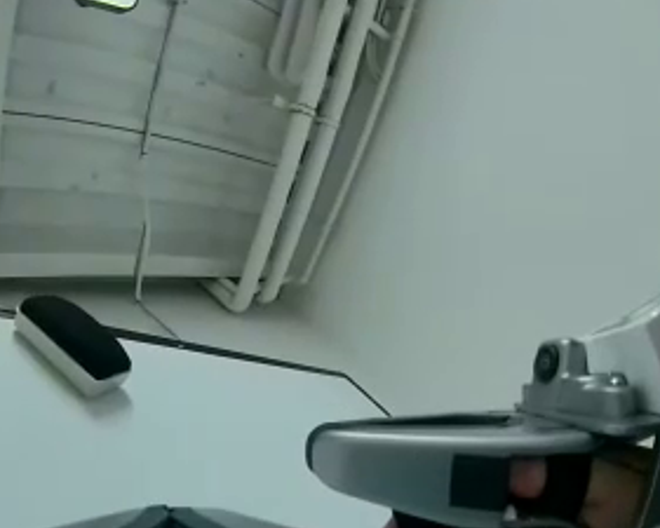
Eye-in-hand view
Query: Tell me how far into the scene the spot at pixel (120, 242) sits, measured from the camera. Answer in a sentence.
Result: Looking through the camera, the spot at pixel (120, 242) is about 4.8 ft away.
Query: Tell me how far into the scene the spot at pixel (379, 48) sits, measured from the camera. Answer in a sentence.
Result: Looking through the camera, the spot at pixel (379, 48) is about 6.0 ft away.
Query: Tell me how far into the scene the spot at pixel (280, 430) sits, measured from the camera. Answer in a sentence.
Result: Looking through the camera, the spot at pixel (280, 430) is about 1.3 ft away.
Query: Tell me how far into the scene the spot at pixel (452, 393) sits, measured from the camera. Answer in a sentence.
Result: Looking through the camera, the spot at pixel (452, 393) is about 5.3 ft away.
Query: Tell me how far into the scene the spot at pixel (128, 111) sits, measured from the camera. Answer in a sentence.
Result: Looking through the camera, the spot at pixel (128, 111) is about 4.2 ft away.
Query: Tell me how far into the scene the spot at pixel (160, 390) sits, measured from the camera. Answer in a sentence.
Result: Looking through the camera, the spot at pixel (160, 390) is about 1.0 ft away.
